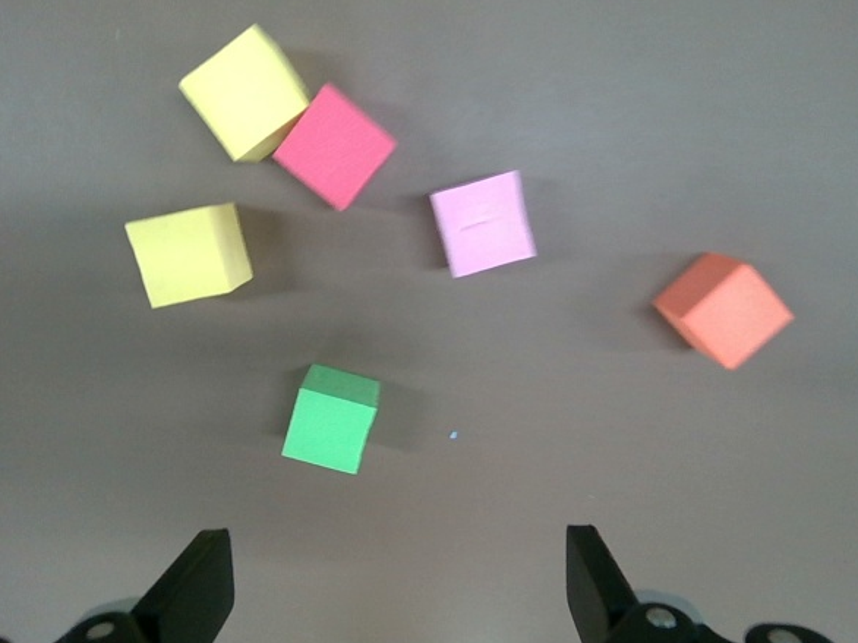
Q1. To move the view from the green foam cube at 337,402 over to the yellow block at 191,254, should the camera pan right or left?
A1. left

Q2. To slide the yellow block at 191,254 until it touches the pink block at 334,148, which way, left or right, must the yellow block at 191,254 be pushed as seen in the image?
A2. right

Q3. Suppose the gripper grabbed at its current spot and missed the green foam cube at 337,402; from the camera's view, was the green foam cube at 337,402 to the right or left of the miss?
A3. left

